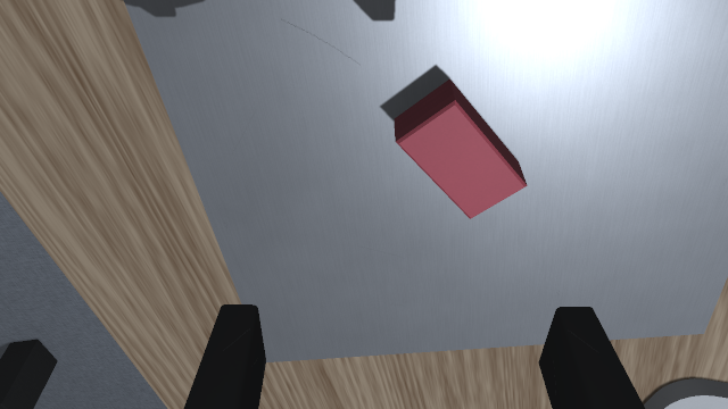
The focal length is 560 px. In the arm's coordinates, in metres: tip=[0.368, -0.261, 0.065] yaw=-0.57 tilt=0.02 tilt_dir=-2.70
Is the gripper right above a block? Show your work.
Block: pixel (458, 150)
Spot straight below the gripper: (390, 87)
Offset right in the image ≈ 0.026 m
Offset up in the image ≈ -0.016 m
Image right, in the arm's axes = (cos(yaw), sin(yaw)) = (cos(-0.57), sin(-0.57)) = (0.842, -0.540)
Image up, in the arm's axes = (-sin(yaw), cos(yaw)) = (0.540, 0.842)
Move = offset right × image right + offset up × image up = 0.026 × (0.842, -0.540) + (-0.016) × (0.540, 0.842) = (0.013, -0.028) m
Goal = tip + move = (0.368, -0.261) + (0.013, -0.028) = (0.381, -0.289) m
Distance to move = √(0.013² + (-0.028)²) = 0.031 m
Lined up (within 0.02 m)? 0.031 ≥ 0.02, so no
